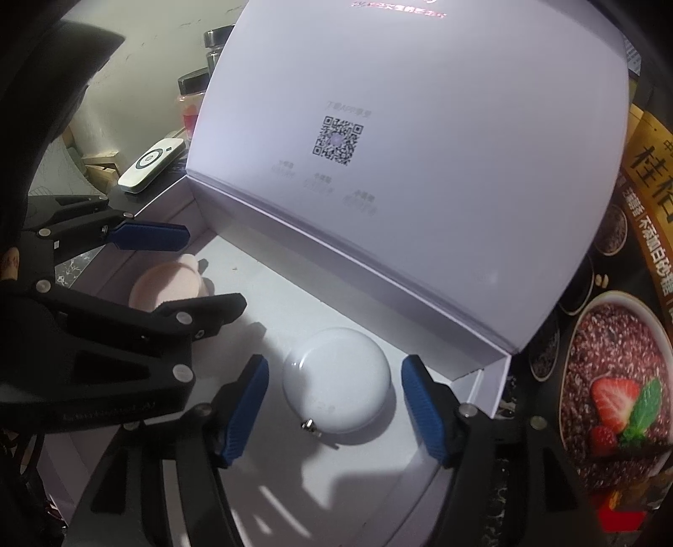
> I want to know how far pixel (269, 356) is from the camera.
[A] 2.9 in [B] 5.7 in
B
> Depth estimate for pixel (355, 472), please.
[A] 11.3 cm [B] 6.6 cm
A
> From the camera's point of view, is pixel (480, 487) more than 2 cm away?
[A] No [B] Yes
B
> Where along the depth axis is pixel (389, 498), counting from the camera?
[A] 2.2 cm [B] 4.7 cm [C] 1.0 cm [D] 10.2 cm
D
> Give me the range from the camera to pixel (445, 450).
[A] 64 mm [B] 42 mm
A
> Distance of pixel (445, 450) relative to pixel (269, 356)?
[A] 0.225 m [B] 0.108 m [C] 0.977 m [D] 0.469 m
B
